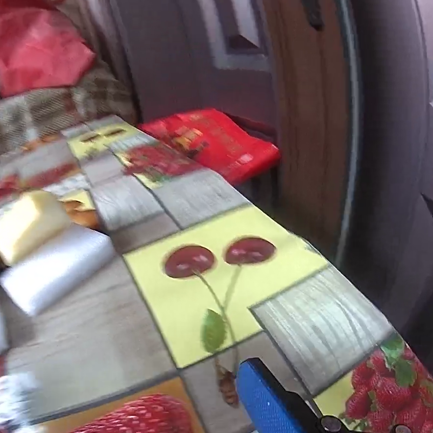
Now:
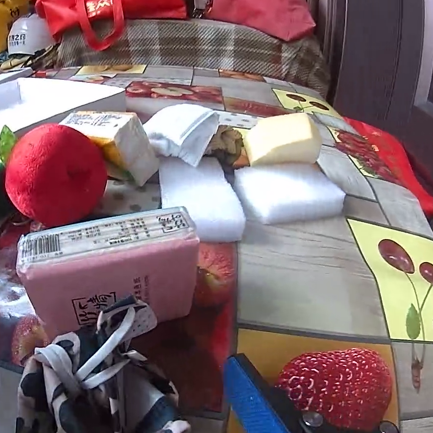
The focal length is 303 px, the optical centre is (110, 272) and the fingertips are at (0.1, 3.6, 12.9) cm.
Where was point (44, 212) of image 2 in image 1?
out of view
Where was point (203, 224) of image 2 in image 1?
out of view
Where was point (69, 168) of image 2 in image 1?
out of view
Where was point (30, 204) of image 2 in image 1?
out of view
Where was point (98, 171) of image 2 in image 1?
out of view
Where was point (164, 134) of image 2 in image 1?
out of view
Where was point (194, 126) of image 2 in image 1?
out of view
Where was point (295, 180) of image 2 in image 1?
[52, 255]
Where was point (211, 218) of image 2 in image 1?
out of view
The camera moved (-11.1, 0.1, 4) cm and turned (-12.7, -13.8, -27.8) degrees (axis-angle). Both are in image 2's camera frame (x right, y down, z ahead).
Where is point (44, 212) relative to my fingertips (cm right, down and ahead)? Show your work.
Match in image 1: out of view, so can't triangulate
Depth: about 17.5 cm
Right of the camera = (x - centre x) * depth / focal length = (44 - 110) * 17.5 / 303 = -3.8 cm
Down from the camera = (y - centre y) * depth / focal length = (212 - 272) * 17.5 / 303 = -3.5 cm
Offset = (right, down, depth) - fingertips = (-3.8, -3.5, 17.5) - (0.1, 3.6, 12.9) = (-3.9, -7.1, 4.6) cm
Is that point where the fingertips would close? no
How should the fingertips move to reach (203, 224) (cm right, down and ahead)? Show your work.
Match in image 1: out of view, so can't triangulate
Depth: about 17.4 cm
Right of the camera: about 5.6 cm
Down from the camera: about -2.9 cm
Offset = (right, down, depth) - fingertips = (5.6, -2.9, 17.4) - (0.1, 3.6, 12.9) = (5.5, -6.5, 4.5) cm
Is that point where the fingertips would close? no
